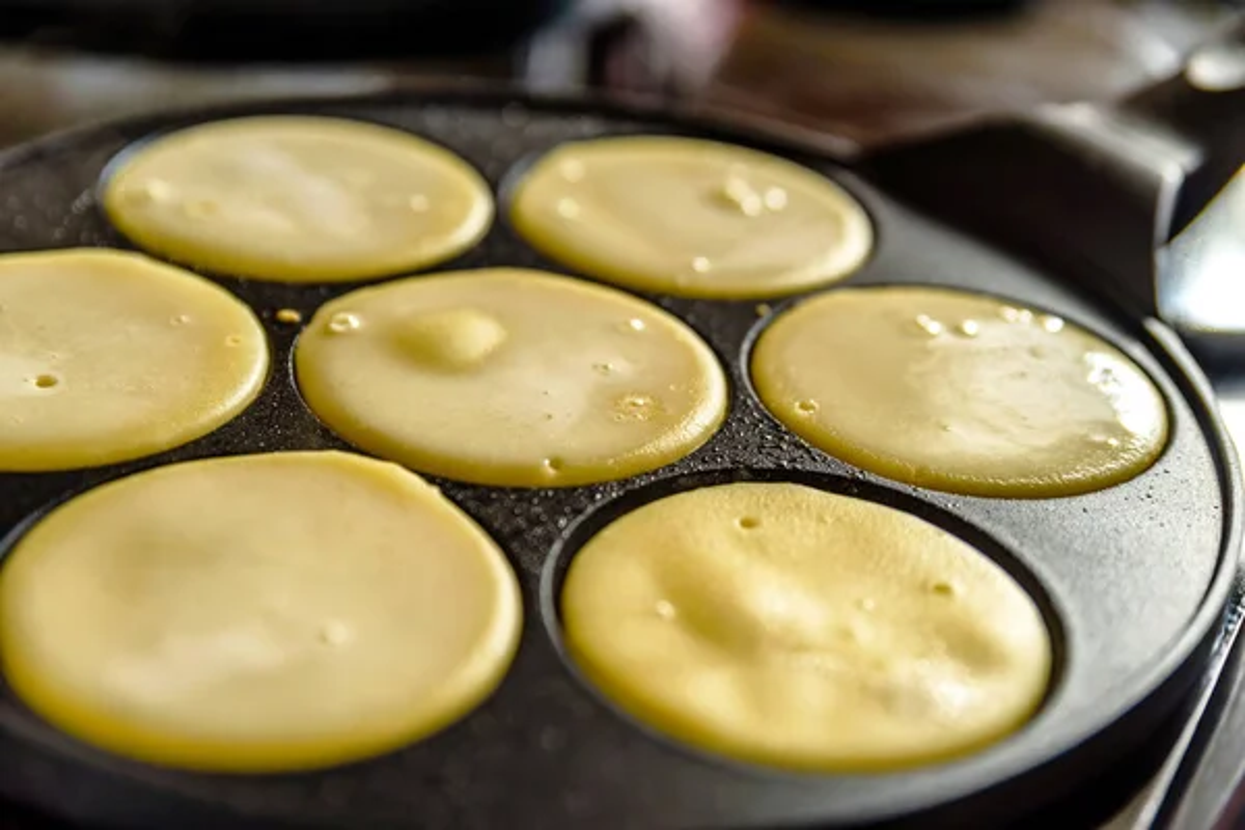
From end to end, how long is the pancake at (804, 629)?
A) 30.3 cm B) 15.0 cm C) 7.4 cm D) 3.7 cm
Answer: C
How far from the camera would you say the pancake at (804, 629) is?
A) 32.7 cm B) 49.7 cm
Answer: A
